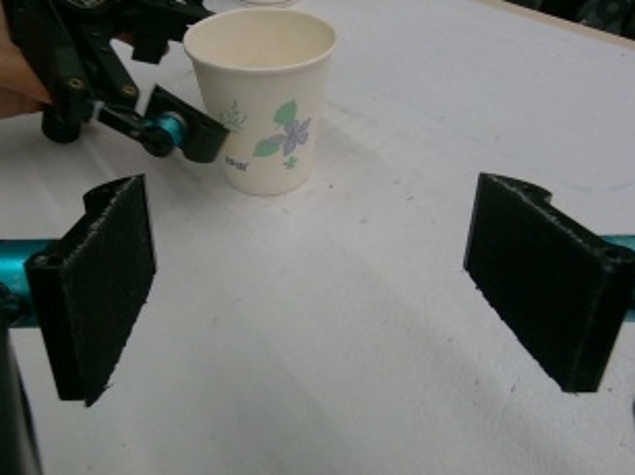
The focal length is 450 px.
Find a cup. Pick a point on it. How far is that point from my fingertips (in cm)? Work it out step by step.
Where the fingertips would meet: pixel (310, 252), depth ~ 11.2 cm
Cup: pixel (257, 48), depth ~ 24.4 cm
Forward = object depth - fingertip depth = 24.4 - 11.2 = 13.2 cm
Right of the fingertips ~ -1.8 cm
Down from the fingertips ~ -10.3 cm
Distance = sqrt(forward**2 + right**2 + down**2) = sqrt(13.2**2 + (-1.8)**2 + (-10.3)**2) = 16.8 cm
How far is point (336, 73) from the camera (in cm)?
34.9
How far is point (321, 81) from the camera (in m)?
0.214
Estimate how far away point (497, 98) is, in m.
0.320
